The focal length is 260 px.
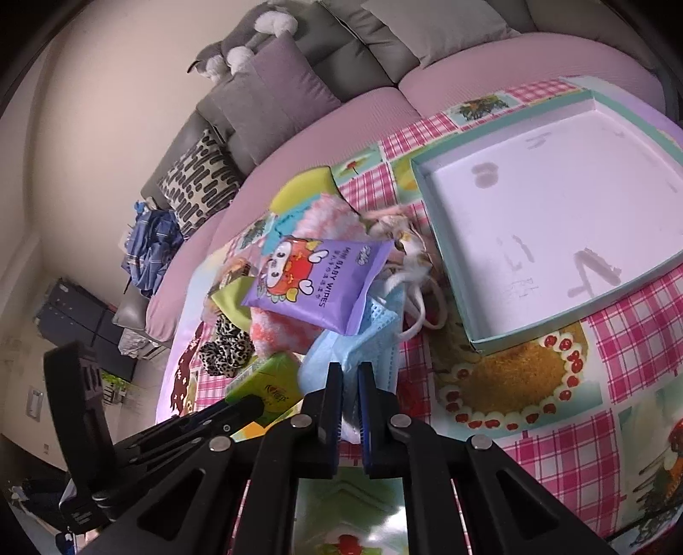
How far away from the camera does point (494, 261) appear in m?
0.18

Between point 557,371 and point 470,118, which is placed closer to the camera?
point 557,371

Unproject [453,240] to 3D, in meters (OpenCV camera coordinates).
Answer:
(0.094, -0.054, 0.214)

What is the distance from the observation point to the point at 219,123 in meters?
0.96

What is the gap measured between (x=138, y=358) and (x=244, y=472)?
349.8 centimetres

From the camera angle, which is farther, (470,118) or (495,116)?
(470,118)

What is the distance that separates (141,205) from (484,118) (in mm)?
1846

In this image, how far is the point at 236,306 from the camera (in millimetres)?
274

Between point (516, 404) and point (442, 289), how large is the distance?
10.7 centimetres

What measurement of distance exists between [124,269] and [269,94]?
8.847ft

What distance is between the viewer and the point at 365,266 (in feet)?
0.47

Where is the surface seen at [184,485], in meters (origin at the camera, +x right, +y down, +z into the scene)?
(-0.043, 0.049, 0.047)

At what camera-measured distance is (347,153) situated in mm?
481

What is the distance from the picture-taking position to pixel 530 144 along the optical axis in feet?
0.65

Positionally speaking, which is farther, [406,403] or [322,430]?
[406,403]

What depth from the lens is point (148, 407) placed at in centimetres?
193.9

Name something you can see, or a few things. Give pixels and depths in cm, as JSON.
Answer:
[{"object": "tray", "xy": [554, 239], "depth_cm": 15.2}, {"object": "blue masks", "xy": [363, 328], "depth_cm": 12.9}]

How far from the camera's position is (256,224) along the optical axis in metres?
0.54
